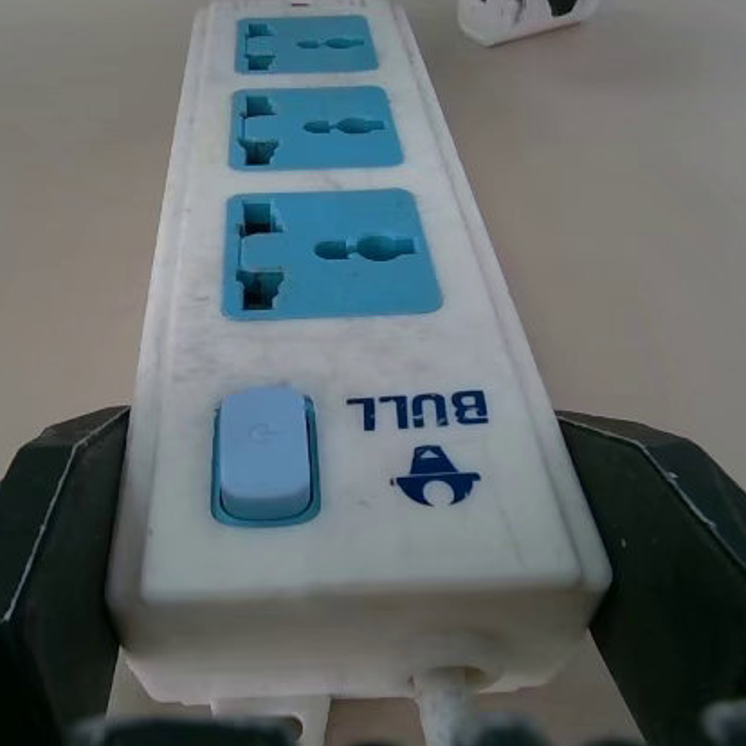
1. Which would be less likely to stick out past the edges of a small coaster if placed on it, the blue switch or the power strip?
the blue switch
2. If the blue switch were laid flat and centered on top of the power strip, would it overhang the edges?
no
